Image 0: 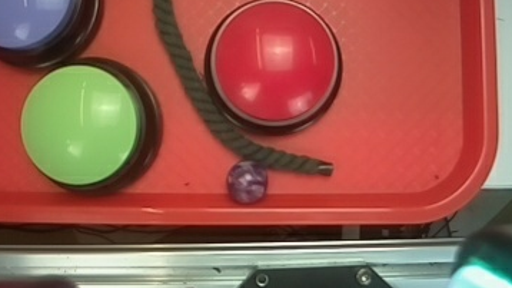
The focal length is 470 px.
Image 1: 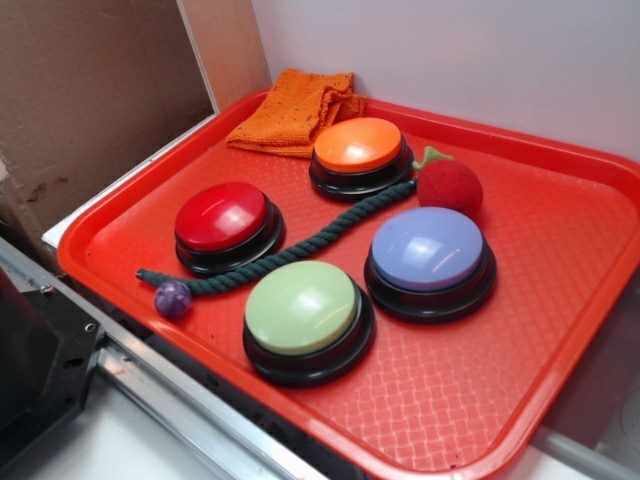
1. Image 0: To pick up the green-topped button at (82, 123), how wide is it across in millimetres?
79 mm.
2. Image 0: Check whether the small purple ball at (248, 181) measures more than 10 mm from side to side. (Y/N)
Y.
